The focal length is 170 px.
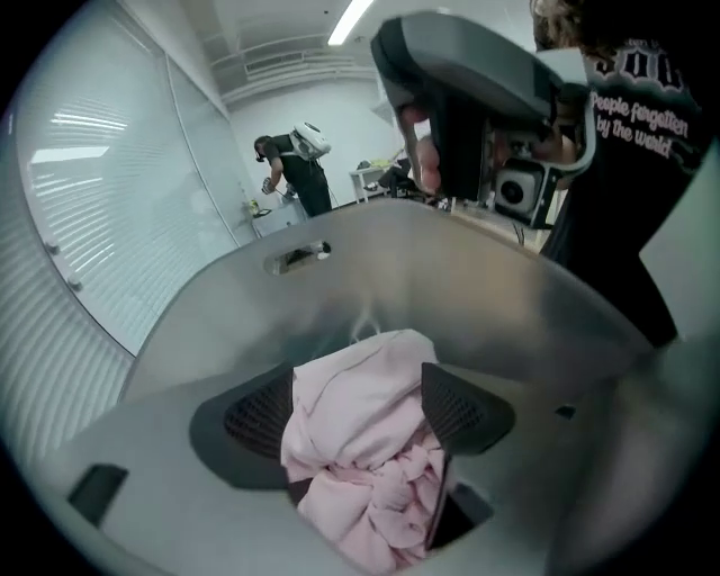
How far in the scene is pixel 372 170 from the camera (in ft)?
10.107

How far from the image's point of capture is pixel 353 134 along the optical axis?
293.2cm

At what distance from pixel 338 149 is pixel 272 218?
8.080 feet

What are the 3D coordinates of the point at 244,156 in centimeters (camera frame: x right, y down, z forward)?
(-204.8, -225.0, 224.6)

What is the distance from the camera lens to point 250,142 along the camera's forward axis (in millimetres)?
2173

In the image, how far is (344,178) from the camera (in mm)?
3356

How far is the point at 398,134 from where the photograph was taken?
10.739 feet

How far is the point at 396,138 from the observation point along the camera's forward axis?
3313 millimetres

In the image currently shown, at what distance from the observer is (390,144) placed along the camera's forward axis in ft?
10.958

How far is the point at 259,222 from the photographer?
5.589 ft

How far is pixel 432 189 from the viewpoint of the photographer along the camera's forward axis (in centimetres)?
9.7

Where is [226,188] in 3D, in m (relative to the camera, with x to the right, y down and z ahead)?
(-1.272, -0.907, 1.245)

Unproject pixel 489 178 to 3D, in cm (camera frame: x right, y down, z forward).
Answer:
(10.0, -8.1, 9.9)
